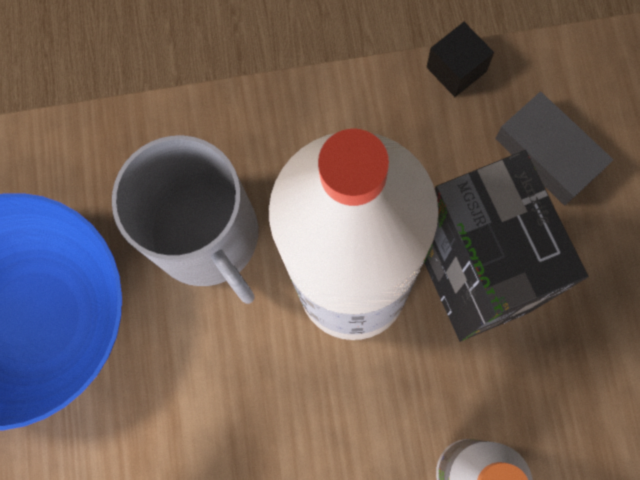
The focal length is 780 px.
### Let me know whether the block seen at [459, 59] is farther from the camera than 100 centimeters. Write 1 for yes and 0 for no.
0

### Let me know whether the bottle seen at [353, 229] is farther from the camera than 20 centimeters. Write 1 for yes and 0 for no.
1

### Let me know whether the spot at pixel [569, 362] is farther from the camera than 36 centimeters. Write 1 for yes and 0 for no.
1

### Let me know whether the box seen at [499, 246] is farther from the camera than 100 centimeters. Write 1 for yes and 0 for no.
0

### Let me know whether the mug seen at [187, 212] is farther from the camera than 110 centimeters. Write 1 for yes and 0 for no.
0

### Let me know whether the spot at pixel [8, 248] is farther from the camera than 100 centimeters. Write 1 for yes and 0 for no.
0

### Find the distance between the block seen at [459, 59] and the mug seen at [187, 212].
25.6 centimeters

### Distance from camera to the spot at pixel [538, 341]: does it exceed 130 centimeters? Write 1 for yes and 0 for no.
0

